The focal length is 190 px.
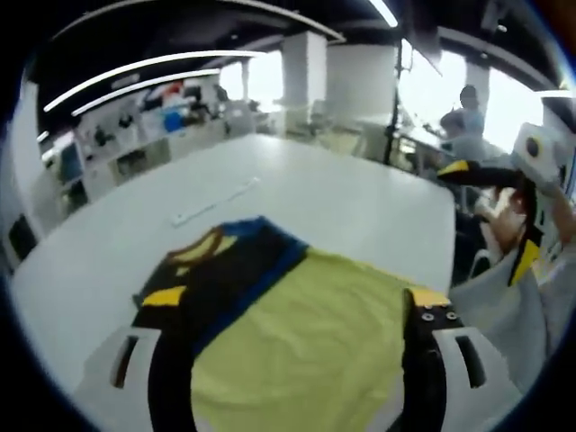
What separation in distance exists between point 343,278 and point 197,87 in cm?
562.2

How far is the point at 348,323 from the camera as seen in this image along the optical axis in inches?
9.24

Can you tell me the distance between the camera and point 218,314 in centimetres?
24.0

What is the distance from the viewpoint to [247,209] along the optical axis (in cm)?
47.4

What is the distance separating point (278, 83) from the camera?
3956mm

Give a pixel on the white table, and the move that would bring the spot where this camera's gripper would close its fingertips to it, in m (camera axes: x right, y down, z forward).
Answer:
(360, 198), offset (0.185, -0.086, 0.390)

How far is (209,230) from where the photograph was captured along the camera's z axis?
400 mm

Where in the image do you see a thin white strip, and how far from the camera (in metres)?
[216, 202], 0.497 metres

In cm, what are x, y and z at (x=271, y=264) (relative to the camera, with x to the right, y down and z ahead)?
(-4.2, 9.2, 32.5)

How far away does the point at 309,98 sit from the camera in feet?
12.030

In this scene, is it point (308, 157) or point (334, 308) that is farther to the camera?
point (308, 157)

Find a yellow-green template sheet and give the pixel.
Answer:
[315, 342]

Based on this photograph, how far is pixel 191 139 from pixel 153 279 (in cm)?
218.9

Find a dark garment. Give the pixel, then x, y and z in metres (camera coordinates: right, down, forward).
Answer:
(225, 270), at (-0.123, 0.104, 0.312)

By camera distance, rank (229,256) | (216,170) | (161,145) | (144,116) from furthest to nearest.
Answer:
(161,145)
(144,116)
(216,170)
(229,256)

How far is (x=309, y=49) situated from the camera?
300.9 centimetres

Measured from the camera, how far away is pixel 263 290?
0.284 meters

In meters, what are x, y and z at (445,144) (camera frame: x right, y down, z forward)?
(0.636, -0.284, 0.592)

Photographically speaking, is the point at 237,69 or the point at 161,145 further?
the point at 237,69

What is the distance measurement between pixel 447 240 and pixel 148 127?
103.28 inches

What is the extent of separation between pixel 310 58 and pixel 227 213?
428.0 centimetres
